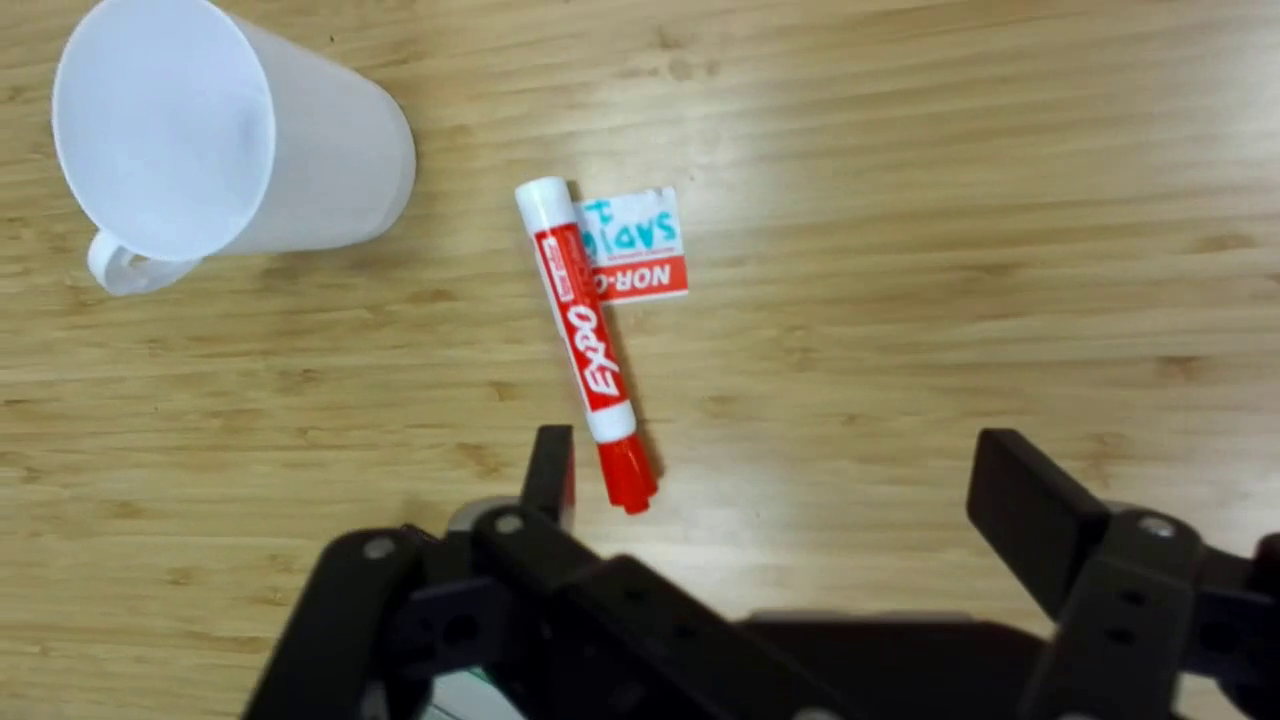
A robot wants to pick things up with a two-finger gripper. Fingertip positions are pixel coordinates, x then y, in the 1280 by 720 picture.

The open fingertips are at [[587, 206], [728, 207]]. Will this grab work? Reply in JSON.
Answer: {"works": false, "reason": "finger_hits_object"}

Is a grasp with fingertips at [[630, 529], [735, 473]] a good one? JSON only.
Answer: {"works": false, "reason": "slips"}

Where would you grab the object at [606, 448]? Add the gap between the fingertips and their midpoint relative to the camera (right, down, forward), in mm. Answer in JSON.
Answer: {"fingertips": [[551, 360], [646, 333]], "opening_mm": 38, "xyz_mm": [-15, -6, 270]}

